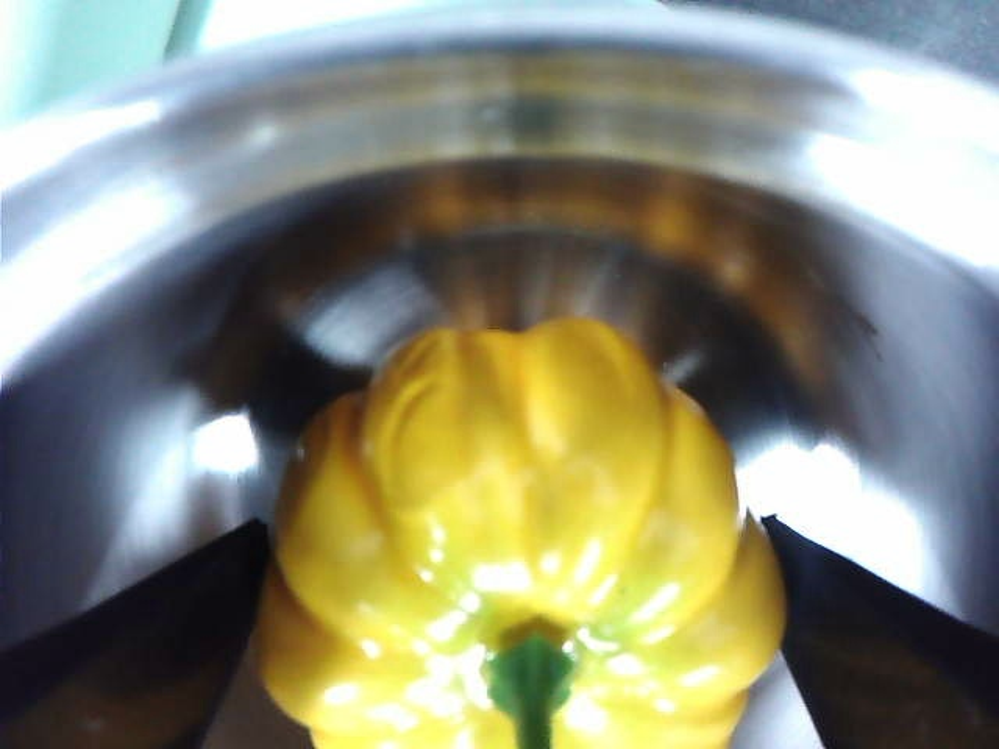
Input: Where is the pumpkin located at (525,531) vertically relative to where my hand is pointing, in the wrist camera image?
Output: Up by 25 millimeters.
